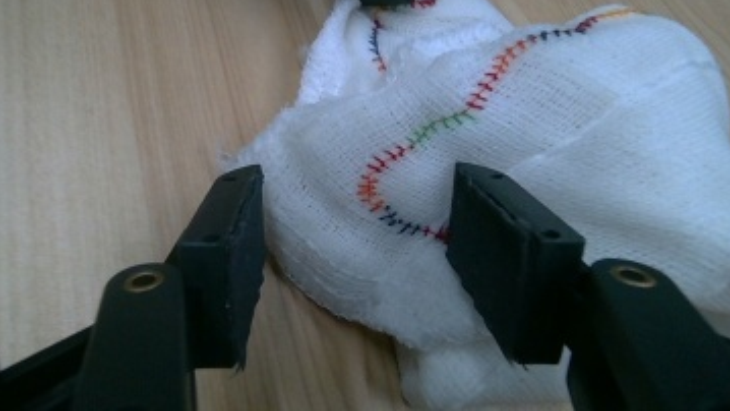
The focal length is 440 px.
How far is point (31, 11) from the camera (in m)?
0.13
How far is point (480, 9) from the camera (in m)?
0.14
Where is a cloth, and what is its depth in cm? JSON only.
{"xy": [580, 104], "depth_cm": 9.4}
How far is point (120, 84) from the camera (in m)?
0.13
